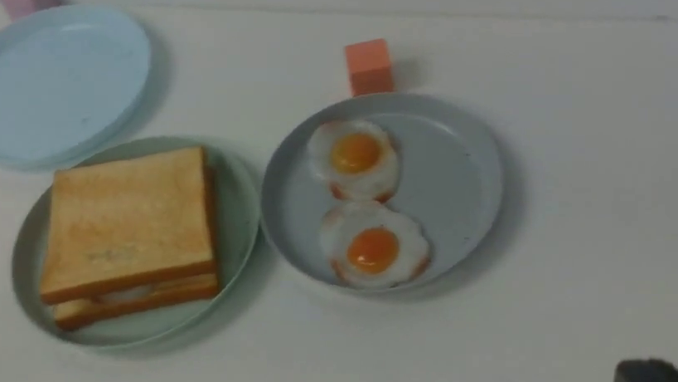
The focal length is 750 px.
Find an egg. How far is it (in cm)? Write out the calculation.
Pixel: (372, 242)
Endpoints: (320, 244), (428, 244)
Apparent size = 428 − 320 = 108 px
Actual size ≈ 8.2 cm
Distance from the camera = focal length × actual size / apparent size = 750 × 8.2 / 108 = 56.9 cm
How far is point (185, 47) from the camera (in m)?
0.70
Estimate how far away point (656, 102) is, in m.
0.61
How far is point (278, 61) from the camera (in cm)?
68.2
